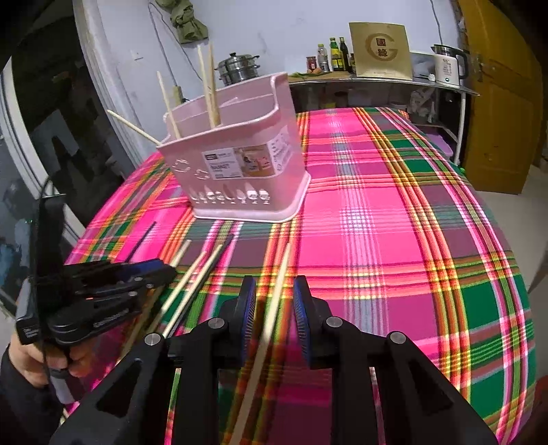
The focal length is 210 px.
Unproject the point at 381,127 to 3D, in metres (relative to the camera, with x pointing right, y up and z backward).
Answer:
(0.212, 0.200, -0.336)

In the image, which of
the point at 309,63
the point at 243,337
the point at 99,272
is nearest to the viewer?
the point at 243,337

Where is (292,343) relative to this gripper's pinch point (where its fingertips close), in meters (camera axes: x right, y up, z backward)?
(0.013, -0.044, -0.004)

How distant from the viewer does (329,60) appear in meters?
1.024

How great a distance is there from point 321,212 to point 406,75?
106.3cm

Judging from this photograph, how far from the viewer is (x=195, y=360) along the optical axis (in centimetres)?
5.4

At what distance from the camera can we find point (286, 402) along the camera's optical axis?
104 millimetres

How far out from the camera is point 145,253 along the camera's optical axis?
24.8cm

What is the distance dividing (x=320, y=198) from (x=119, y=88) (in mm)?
1286

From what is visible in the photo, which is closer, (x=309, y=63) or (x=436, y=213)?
(x=436, y=213)

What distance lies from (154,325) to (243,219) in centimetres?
15.1

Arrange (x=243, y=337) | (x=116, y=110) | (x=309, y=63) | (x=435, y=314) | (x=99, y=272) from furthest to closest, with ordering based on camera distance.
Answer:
1. (x=309, y=63)
2. (x=116, y=110)
3. (x=99, y=272)
4. (x=435, y=314)
5. (x=243, y=337)

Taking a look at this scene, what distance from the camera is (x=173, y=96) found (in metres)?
1.051

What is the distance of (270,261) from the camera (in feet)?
0.621

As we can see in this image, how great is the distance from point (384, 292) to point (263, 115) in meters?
0.191

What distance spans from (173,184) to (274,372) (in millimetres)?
368

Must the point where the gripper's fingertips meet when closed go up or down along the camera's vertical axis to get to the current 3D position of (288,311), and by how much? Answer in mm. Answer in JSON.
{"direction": "down", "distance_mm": 26}

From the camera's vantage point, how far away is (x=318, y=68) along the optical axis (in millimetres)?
960

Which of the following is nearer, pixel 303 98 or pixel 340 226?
pixel 340 226

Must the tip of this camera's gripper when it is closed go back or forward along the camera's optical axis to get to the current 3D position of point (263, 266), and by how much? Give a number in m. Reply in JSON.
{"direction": "forward", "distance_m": 0.058}

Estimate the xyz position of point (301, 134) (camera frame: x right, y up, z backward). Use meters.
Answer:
(0.057, 0.185, -0.380)

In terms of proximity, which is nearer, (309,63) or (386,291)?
(386,291)

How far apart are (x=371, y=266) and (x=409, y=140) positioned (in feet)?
0.867

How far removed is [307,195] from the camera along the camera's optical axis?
0.788ft

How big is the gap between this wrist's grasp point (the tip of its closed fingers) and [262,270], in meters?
0.057

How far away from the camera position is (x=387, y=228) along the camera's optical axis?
178 millimetres

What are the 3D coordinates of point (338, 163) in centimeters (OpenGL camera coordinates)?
(9.2, 9.4, -27.6)
